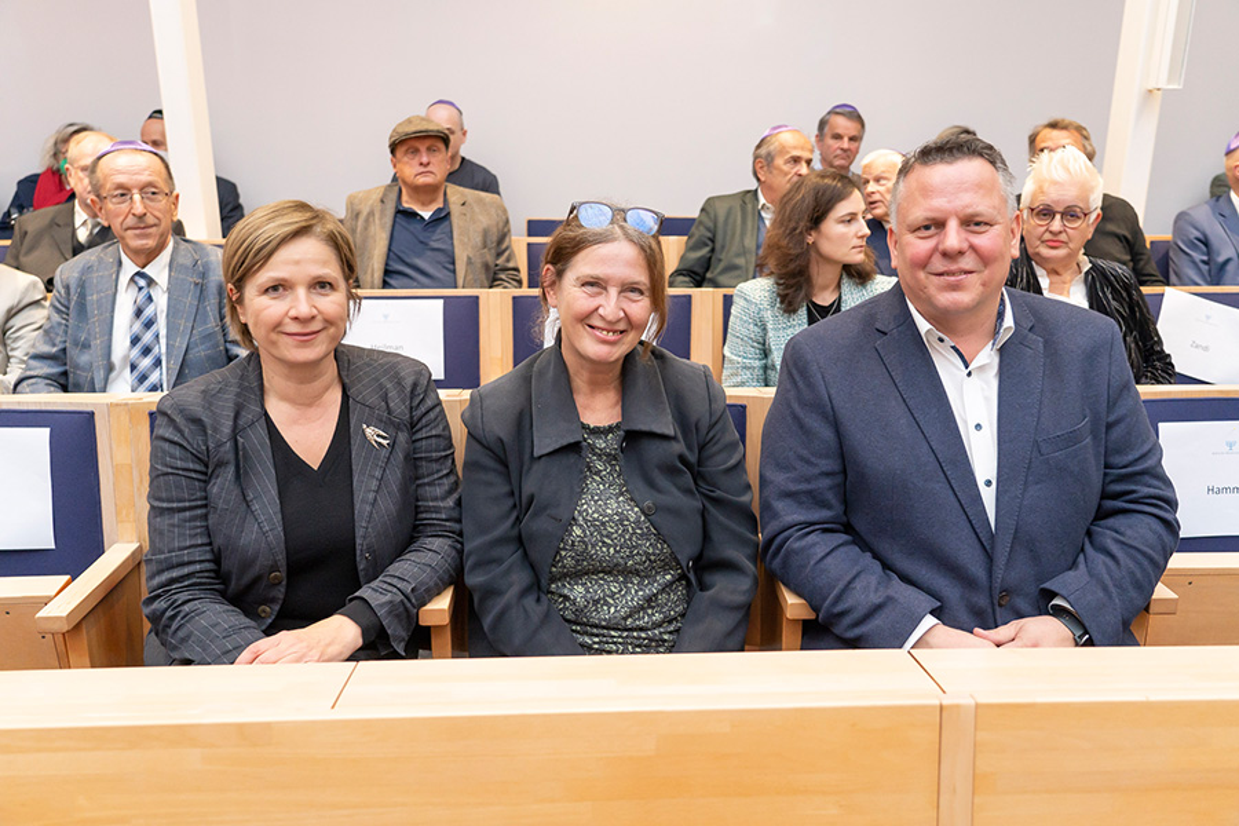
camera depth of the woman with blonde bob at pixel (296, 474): 231.0 cm
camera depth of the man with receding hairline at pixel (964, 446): 221.2 cm
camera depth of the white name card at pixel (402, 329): 340.5 cm
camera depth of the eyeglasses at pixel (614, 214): 236.5 cm
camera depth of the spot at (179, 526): 225.3 cm
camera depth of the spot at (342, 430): 234.8 cm
